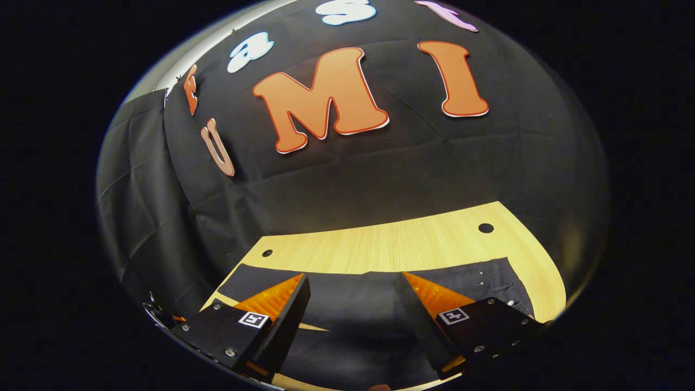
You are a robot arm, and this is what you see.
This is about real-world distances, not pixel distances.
1. How much is the distance from pixel x=485, y=122 to pixel x=359, y=91? Tell me briefly.
Roughly 400 mm in a straight line.
2. How far from the camera would you say pixel x=461, y=194 is? Tell me briefly.
531 mm from the camera.
3. What is the distance between the camera and pixel x=221, y=222? Tell me briefly.
I'd say 803 mm.
